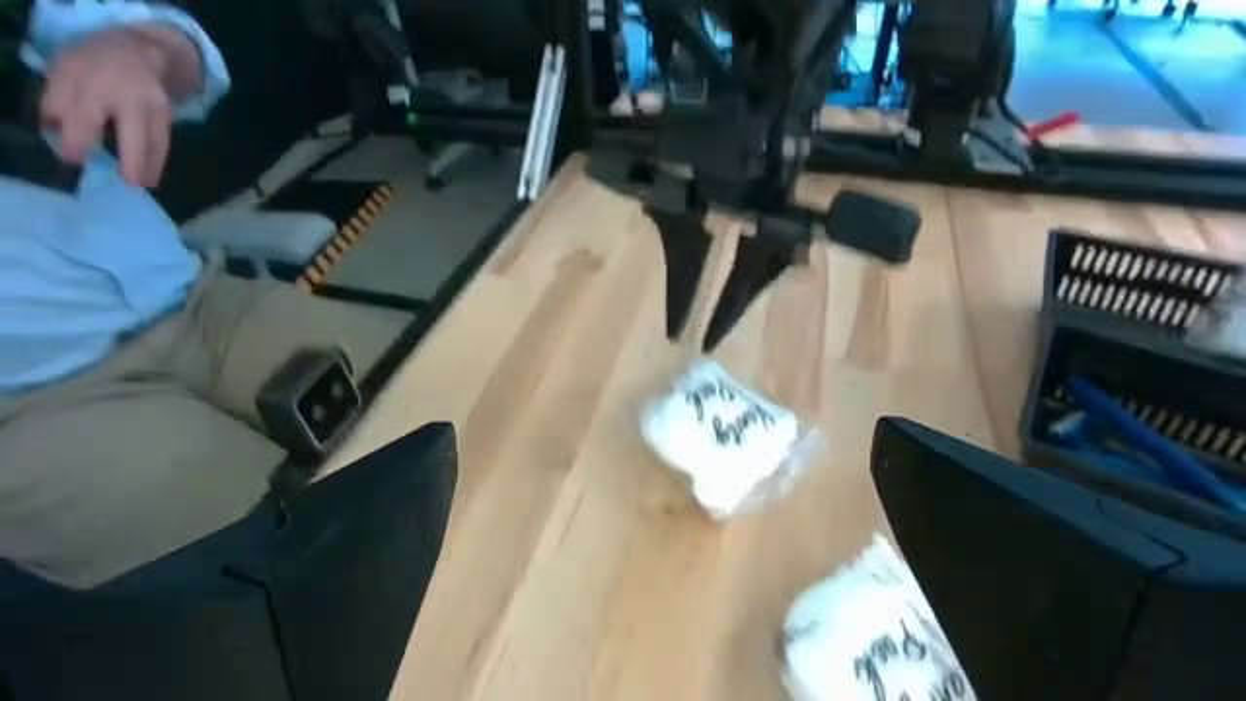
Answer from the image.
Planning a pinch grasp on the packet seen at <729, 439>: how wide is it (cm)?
8.8cm
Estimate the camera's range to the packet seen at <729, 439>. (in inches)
13.5in
